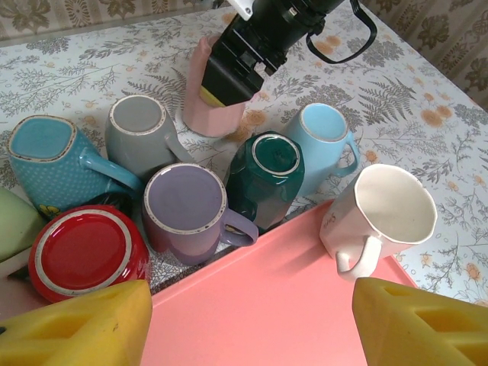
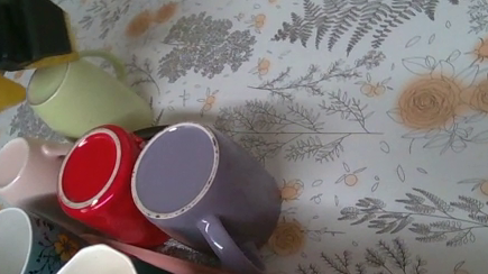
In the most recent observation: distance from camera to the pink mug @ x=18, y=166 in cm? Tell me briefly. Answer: Estimated at 37.2 cm.
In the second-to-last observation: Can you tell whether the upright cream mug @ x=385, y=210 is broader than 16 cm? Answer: no
